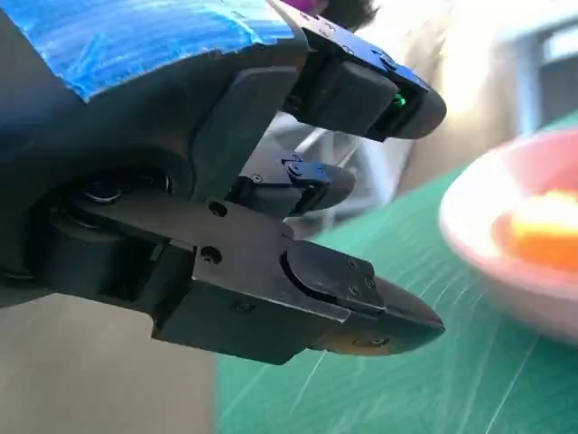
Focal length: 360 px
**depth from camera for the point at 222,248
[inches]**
The point at 222,248 sits about 2.6 in away.

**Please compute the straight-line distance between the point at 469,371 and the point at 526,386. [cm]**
The distance is about 3.6 cm.

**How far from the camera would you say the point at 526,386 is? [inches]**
Close to 9.5 in.

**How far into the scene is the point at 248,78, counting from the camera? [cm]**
Around 6.3 cm.

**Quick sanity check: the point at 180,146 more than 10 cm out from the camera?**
No.

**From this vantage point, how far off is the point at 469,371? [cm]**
The point at 469,371 sits about 26.4 cm away.

